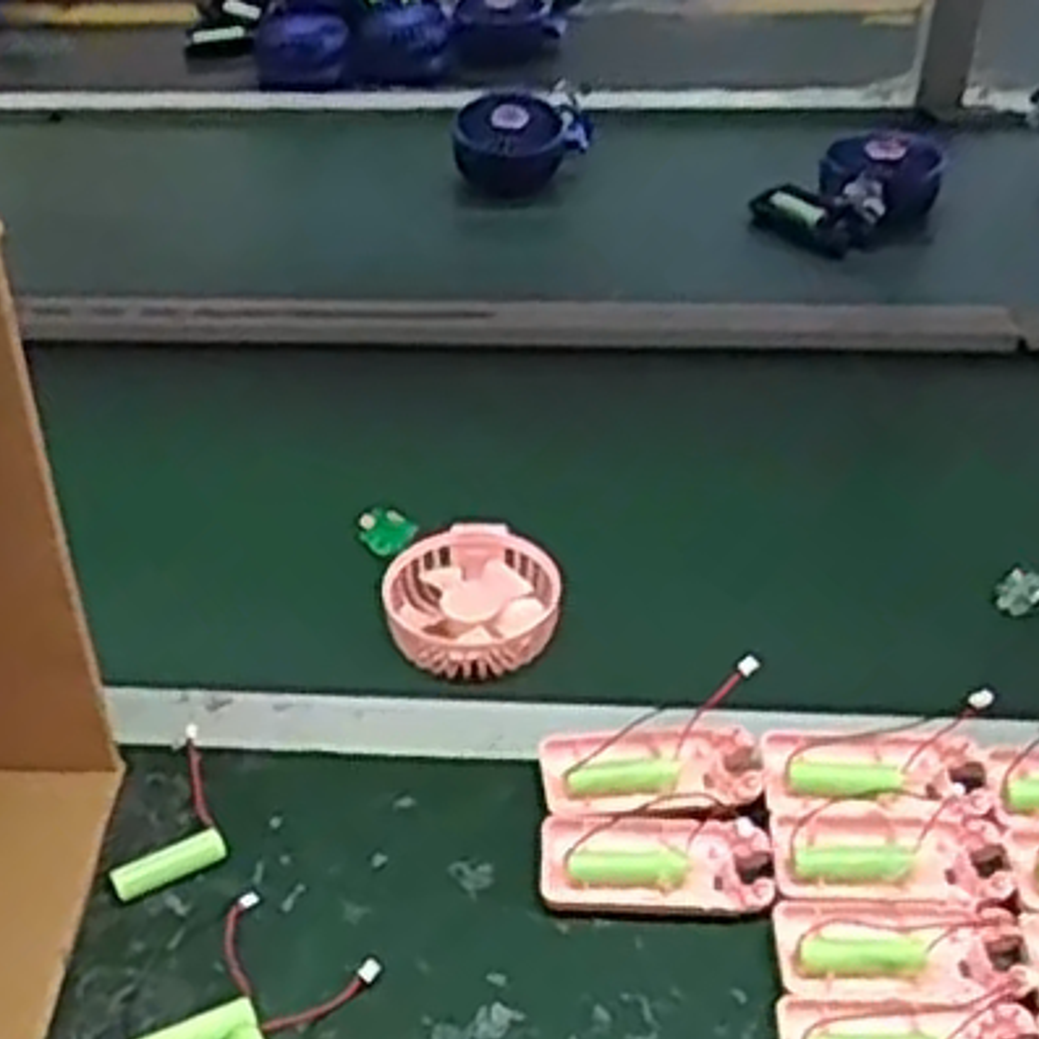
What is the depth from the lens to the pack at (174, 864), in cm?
64.8
